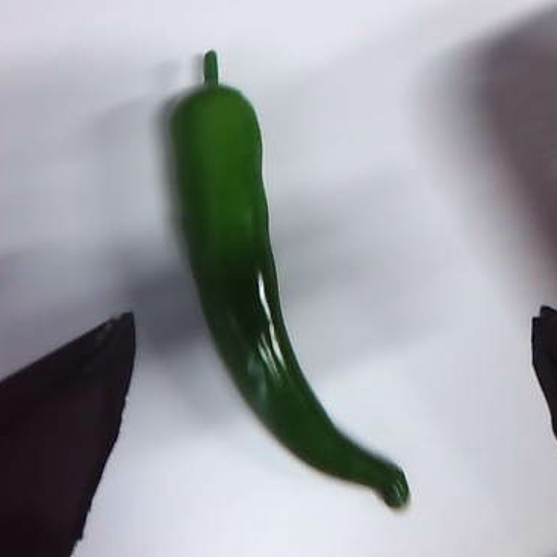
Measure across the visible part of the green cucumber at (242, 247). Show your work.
True span ≈ 14.7 cm
Opposite edges: (180, 95), (338, 479)
Span in the image = √((338 - 180)² + (479 - 95)²) = 415 px
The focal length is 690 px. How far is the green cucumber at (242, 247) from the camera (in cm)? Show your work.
Depth = focal length × true span / span in the image = 690 × 14.7 / 415 = 24.4 cm
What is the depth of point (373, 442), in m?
0.26
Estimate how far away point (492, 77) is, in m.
0.32
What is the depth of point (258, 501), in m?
0.24
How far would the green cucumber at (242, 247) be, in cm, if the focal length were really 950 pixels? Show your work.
Depth = focal length × true span / span in the image = 950 × 14.7 / 415 = 33.7 cm
